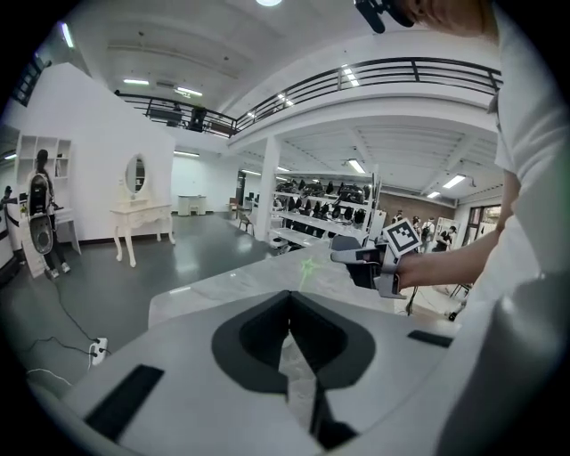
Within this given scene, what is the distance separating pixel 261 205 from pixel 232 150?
8.086 feet

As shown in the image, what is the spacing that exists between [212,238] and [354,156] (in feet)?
13.882

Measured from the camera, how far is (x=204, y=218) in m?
4.177

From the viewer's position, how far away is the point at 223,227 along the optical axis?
3.656 metres

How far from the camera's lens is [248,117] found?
11.620 feet

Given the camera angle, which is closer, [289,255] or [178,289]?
[178,289]

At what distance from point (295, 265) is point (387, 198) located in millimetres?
6245

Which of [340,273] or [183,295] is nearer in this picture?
[183,295]

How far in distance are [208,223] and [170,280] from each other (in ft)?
9.381

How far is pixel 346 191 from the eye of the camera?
174.8cm

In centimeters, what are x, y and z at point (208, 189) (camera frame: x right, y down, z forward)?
(-306.8, -145.6, 473.5)

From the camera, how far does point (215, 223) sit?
384.2 centimetres

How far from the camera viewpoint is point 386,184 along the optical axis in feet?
16.287

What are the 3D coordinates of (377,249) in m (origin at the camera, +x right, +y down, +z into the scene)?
(0.191, 0.050, 0.254)

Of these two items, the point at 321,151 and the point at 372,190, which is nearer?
the point at 372,190

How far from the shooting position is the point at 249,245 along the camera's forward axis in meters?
2.786

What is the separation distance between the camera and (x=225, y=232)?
3.326 m

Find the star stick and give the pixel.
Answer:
[309, 265]
